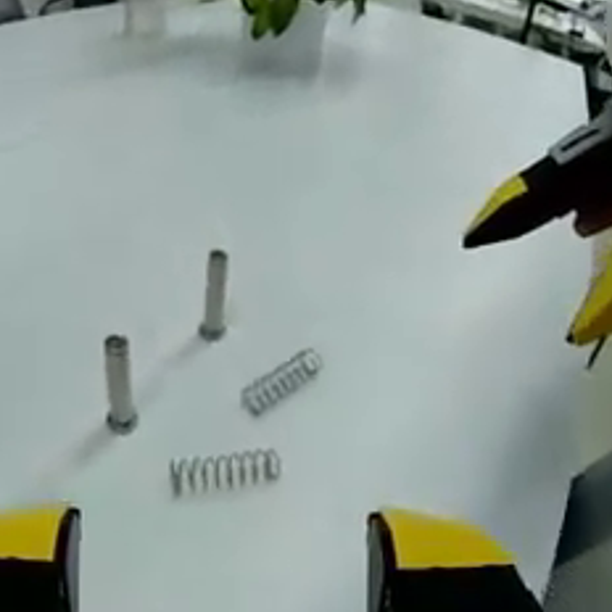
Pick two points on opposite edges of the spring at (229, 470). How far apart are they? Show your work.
Actual span ~ 5.3 cm
Endpoints: (173, 477), (281, 465)
Apparent span = sqrt((281 - 173)**2 + (477 - 465)**2) = 109 px
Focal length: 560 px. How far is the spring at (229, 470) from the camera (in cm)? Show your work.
Depth = focal length * actual span / apparent span = 560 * 5.3 / 109 = 27.2 cm
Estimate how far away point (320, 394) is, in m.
0.31
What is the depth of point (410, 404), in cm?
30.6
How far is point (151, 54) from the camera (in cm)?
90.3
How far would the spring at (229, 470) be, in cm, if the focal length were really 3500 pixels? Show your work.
Depth = focal length * actual span / apparent span = 3500 * 5.3 / 109 = 170.2 cm
